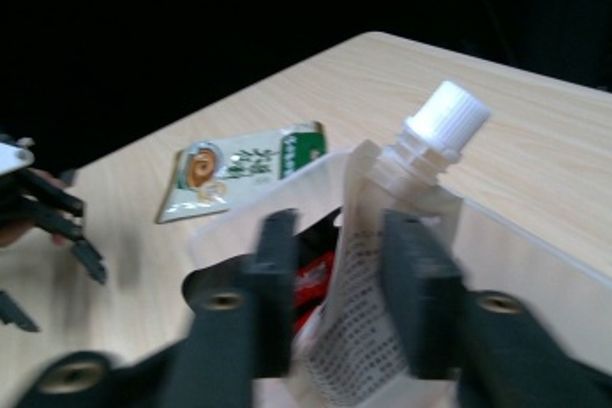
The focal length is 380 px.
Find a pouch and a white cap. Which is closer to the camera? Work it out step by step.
Pouch: at (369, 283), depth ≈ 11.6 cm
White cap: at (448, 113), depth ≈ 9.4 cm
Depths: 9.4 < 11.6
Answer: white cap
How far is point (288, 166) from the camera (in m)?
0.394
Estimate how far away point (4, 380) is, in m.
0.291
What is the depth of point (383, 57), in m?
0.543
